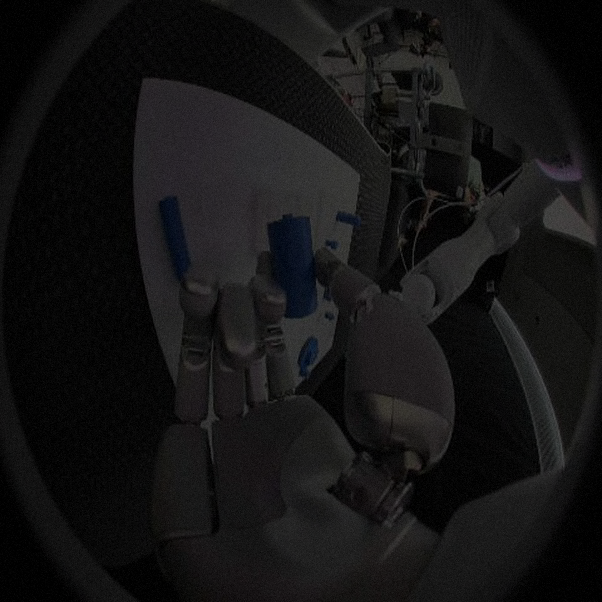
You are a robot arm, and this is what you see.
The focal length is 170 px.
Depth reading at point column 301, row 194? 206 mm
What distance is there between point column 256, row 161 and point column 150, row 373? 194 mm
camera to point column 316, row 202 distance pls 235 mm
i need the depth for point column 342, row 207 301 mm
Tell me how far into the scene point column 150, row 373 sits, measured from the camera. 116 mm
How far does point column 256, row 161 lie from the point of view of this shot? 144 mm
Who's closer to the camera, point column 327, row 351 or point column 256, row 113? point column 256, row 113
